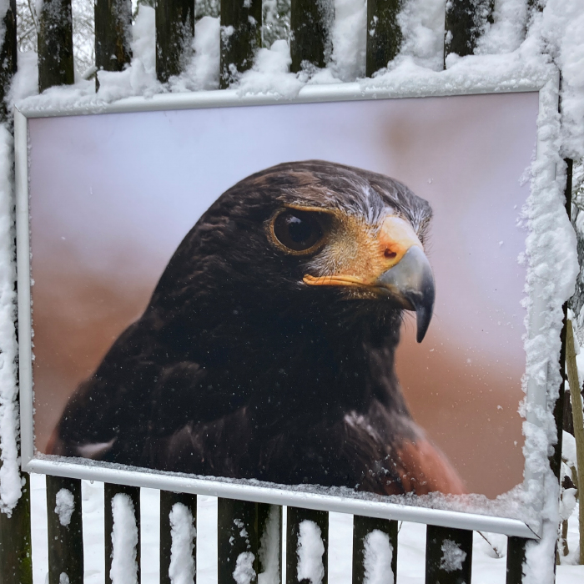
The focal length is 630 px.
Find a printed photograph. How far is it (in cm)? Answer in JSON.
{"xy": [288, 293], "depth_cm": 99.7}
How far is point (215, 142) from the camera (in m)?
1.010
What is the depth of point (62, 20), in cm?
111.4
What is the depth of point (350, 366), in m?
0.988
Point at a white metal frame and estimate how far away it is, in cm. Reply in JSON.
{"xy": [210, 482], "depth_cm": 105.1}
